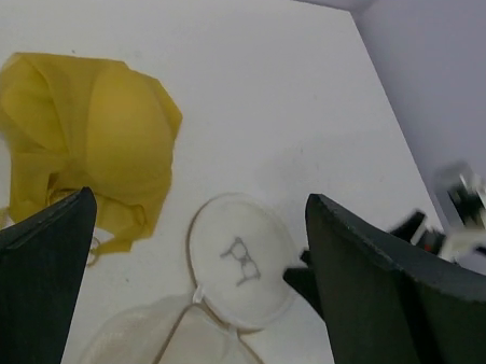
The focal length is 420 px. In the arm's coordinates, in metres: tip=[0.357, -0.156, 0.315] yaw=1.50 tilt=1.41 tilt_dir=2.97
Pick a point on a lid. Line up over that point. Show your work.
Lid: at (243, 249)
Where the gripper would land: (33, 305)
Error right in the picture ≈ 0.227 m
Error up in the picture ≈ 0.084 m
Picture right, in the arm's axes = (cos(yaw), sin(yaw)) = (cos(1.50), sin(1.50)) = (0.071, 0.997)
Picture up, in the arm's axes = (-sin(yaw), cos(yaw)) = (-0.997, 0.071)
Move = error right × picture right + error up × picture up = 0.227 × (0.071, 0.997) + 0.084 × (-0.997, 0.071) = (-0.068, 0.232) m
New position = tip + move = (0.357, -0.156) + (-0.068, 0.232) = (0.289, 0.076) m
Length of the move = √((-0.068)² + 0.232²) = 0.242 m
Lined up before the move (within 0.02 m)? 0.242 ≥ 0.02, so no
